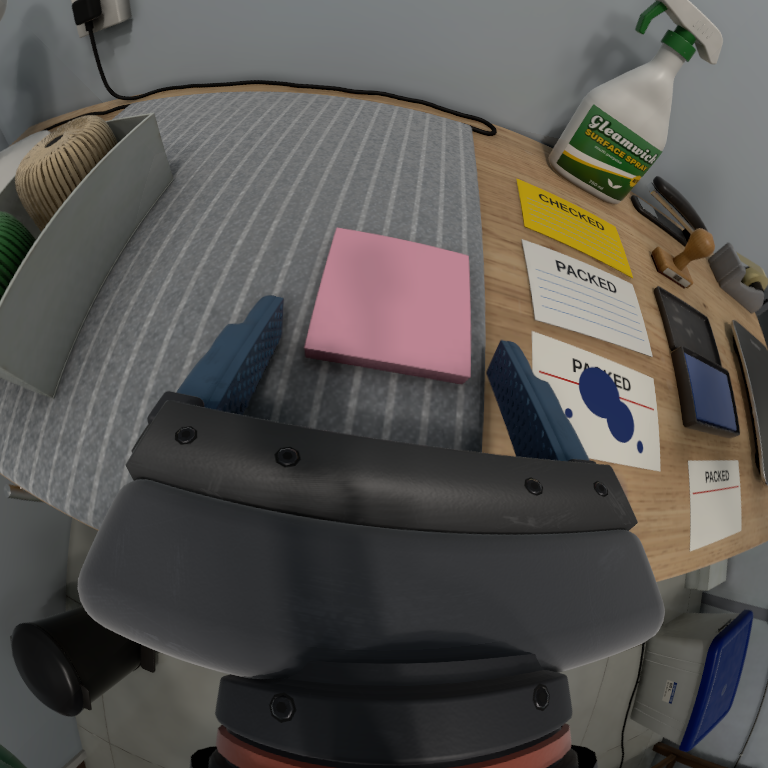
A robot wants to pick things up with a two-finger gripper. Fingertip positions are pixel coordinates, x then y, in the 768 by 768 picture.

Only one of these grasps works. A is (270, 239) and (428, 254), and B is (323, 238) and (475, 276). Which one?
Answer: B

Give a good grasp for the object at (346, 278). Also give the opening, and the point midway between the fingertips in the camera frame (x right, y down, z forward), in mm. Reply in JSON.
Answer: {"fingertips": [[307, 286], [477, 319]], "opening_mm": 90, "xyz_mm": [5, -42, 168]}

